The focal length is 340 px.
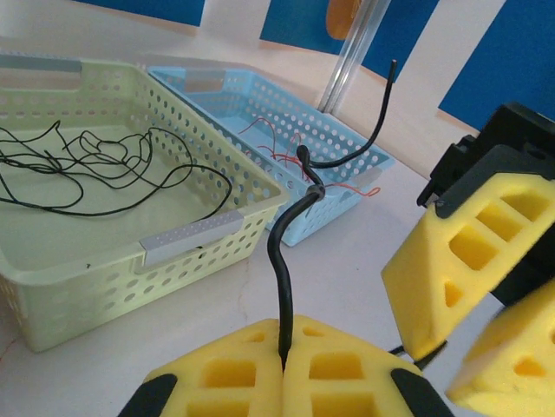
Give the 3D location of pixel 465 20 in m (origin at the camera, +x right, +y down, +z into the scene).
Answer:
(0.349, -0.349, 0.629)

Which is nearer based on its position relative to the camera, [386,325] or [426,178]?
[386,325]

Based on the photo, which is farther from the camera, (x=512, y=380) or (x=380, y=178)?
(x=380, y=178)

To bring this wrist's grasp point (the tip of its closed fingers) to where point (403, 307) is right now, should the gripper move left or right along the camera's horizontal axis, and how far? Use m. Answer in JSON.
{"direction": "right", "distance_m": 0.035}

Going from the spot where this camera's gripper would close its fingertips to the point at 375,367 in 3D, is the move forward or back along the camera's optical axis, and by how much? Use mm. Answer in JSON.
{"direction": "back", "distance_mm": 29}

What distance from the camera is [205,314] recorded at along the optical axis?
274 mm

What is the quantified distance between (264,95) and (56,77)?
0.30 meters

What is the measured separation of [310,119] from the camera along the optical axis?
0.53 metres

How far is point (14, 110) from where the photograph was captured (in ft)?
1.15

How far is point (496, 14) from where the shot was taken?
59.5cm

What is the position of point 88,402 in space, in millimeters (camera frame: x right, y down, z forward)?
(-112, 115, 199)

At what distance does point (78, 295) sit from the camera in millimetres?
193

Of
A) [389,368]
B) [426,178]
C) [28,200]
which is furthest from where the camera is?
[426,178]

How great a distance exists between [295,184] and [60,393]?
9.43 inches

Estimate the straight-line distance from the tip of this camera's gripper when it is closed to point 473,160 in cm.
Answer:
10.7

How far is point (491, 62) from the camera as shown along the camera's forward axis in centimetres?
61.2

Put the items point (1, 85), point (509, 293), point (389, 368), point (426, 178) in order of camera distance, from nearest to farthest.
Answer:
point (389, 368)
point (509, 293)
point (1, 85)
point (426, 178)

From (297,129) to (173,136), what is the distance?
0.724 ft

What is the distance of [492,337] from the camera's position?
9.9 centimetres

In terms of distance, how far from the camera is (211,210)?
1.213 ft

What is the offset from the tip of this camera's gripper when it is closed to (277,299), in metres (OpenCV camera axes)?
(-0.002, 0.049, 0.219)

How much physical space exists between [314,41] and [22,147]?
561 mm

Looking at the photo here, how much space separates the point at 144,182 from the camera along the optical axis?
37.3 centimetres

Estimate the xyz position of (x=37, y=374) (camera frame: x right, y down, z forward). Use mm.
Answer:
(-143, 99, 201)

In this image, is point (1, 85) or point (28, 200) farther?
point (1, 85)

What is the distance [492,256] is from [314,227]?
0.985ft

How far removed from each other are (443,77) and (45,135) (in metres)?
0.68
